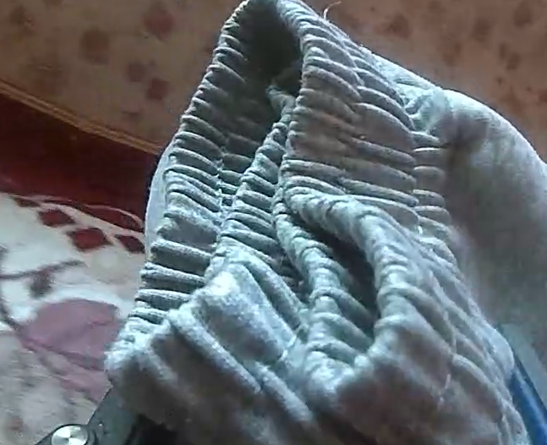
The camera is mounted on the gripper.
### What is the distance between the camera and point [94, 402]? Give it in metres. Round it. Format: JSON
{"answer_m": 0.23}

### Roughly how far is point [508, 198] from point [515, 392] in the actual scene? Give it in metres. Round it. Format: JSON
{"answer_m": 0.05}

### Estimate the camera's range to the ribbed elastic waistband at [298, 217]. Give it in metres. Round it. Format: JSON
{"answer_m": 0.10}

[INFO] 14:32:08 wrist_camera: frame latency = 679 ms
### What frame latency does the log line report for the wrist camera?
679 ms

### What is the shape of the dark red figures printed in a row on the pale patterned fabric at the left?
Roughly diamond-shaped

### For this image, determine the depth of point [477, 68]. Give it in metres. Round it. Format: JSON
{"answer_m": 0.54}

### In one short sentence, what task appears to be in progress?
A garment appears to be being handled above a patterned fabric surface.

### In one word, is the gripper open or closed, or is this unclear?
Unclear

